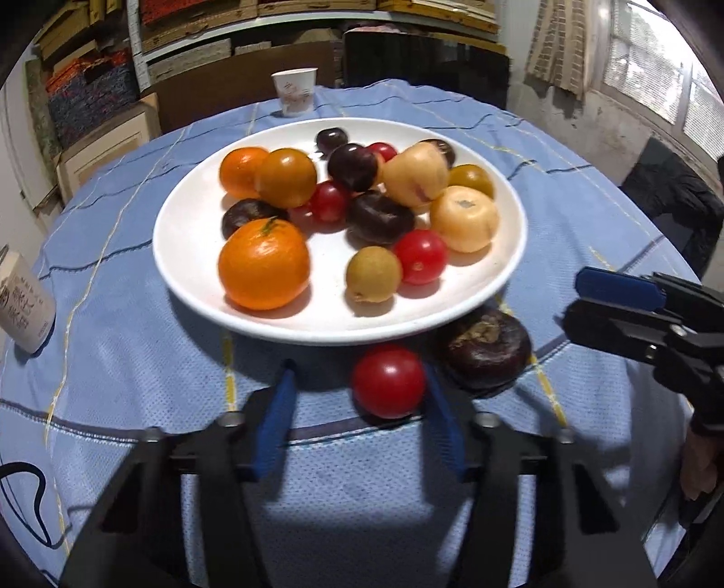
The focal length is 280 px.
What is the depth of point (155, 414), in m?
0.107
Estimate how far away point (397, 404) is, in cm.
10.1
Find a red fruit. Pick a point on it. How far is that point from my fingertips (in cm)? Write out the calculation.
Where the fingertips would meet: pixel (357, 370), depth ≈ 13.1 cm
Red fruit: pixel (388, 378), depth ≈ 10.1 cm
Forward = object depth - fingertip depth = 10.1 - 13.1 = -3.0 cm
Right of the fingertips ≈ 1.2 cm
Down from the fingertips ≈ -0.5 cm
Distance = sqrt(forward^2 + right^2 + down^2) = sqrt((-3.0)^2 + 1.2^2 + (-0.5)^2) = 3.3 cm
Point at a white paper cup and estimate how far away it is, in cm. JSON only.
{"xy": [295, 84], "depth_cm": 33.7}
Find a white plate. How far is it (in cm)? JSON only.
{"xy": [187, 231], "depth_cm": 16.1}
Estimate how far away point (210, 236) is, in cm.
17.5
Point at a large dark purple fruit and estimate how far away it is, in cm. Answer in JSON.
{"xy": [353, 164], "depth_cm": 14.9}
